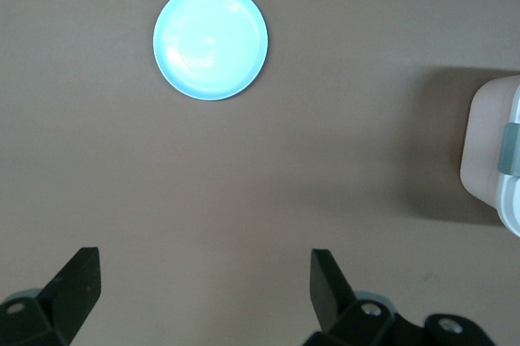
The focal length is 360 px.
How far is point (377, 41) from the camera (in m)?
0.58
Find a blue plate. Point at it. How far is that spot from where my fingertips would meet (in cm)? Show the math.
Where the fingertips would meet: pixel (204, 269), depth ≈ 16.4 cm
Blue plate: pixel (211, 32), depth ≈ 58.6 cm
Forward = object depth - fingertip depth = 58.6 - 16.4 = 42.2 cm
Right of the fingertips ≈ -1.6 cm
Down from the fingertips ≈ -22.8 cm
Straight-line distance = √(forward² + right² + down²) = √(42.2² + (-1.6)² + (-22.8)²) = 48.0 cm
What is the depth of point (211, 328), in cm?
65.4
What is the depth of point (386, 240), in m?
0.61
